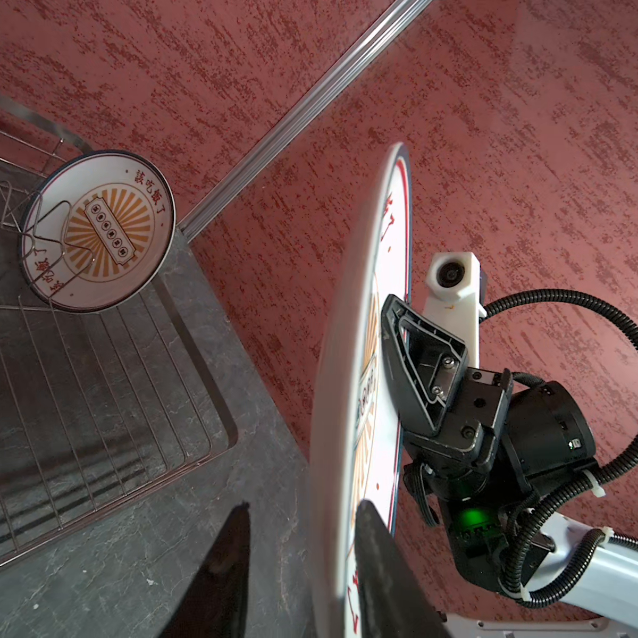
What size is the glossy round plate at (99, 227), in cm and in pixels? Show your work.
True size ≈ 17.7 cm
Edge pixels: (64, 309), (131, 154)
Size in the image = √((131 - 64)² + (309 - 154)²) = 169 px
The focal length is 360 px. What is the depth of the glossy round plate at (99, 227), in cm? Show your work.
Depth = focal length · true size / size in the image = 360 · 17.7 / 169 = 37.7 cm
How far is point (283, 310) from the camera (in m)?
0.791
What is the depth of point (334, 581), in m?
0.067
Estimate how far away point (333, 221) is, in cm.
75.4
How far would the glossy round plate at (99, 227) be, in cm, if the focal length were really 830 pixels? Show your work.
Depth = focal length · true size / size in the image = 830 · 17.7 / 169 = 86.9 cm
